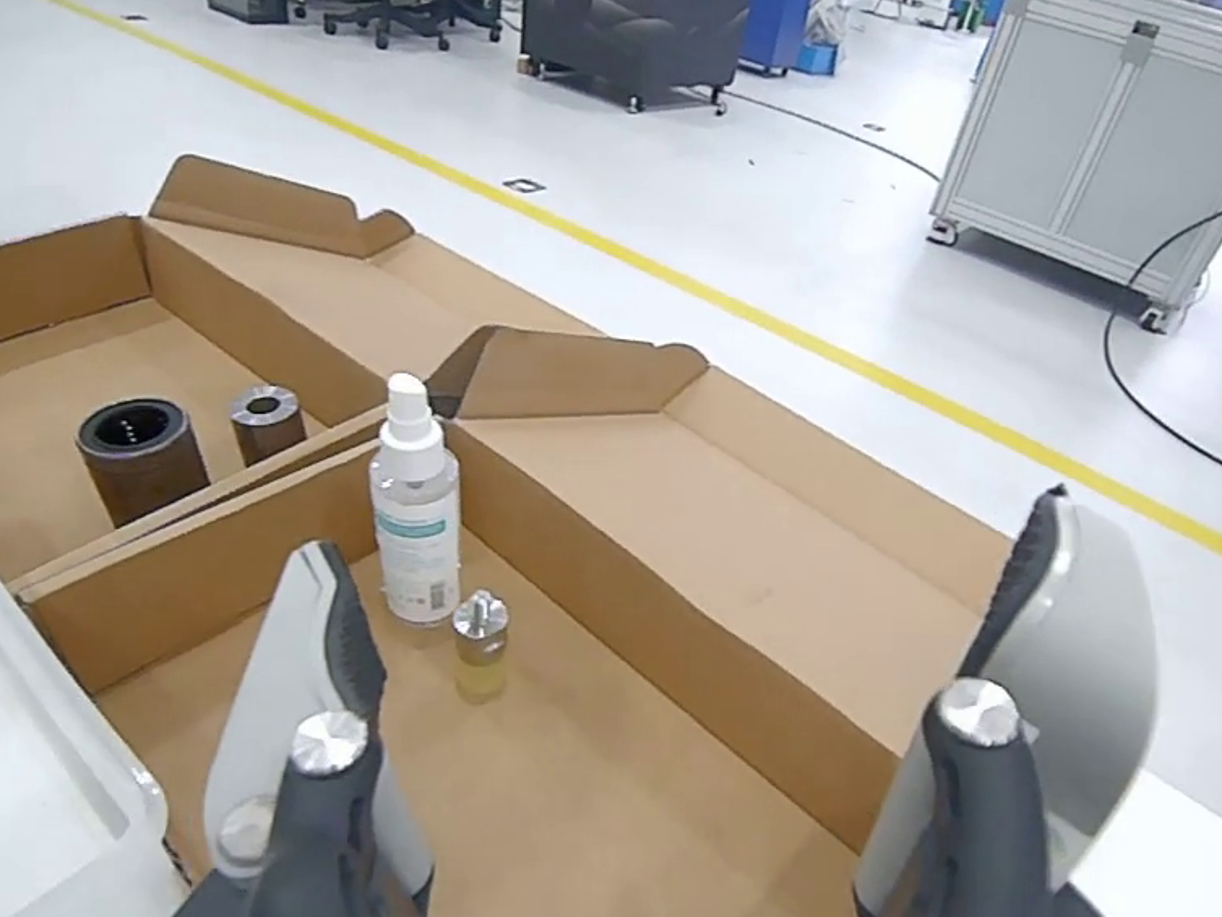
- If this photo were mirrored horizontally, would the bored bushing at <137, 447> appear to the right or left of the white bottle at <411, 469>?
- right
- After releasing the white bottle at <411, 469>, which way in the camera image should the wrist move to get to the bored bushing, left or right?
- left
